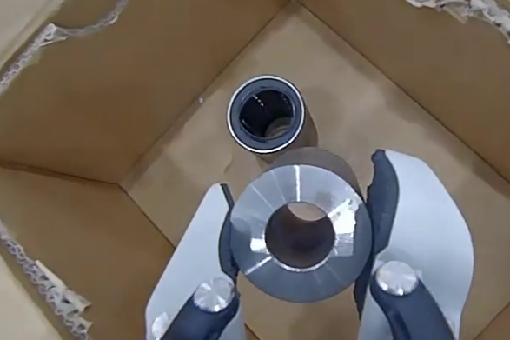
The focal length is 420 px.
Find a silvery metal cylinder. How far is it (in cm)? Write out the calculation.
Location: (281, 242)
Edge pixels: (276, 162), (323, 299)
Apparent size = √((323 − 276)² + (299 − 162)²) = 145 px
Physical size ≈ 3.7 cm
Distance = focal length × physical size ÷ apparent size = 420 × 3.7 ÷ 145 = 10.7 cm
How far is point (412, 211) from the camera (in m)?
0.095
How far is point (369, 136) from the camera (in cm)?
32.3
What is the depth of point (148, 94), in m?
0.293
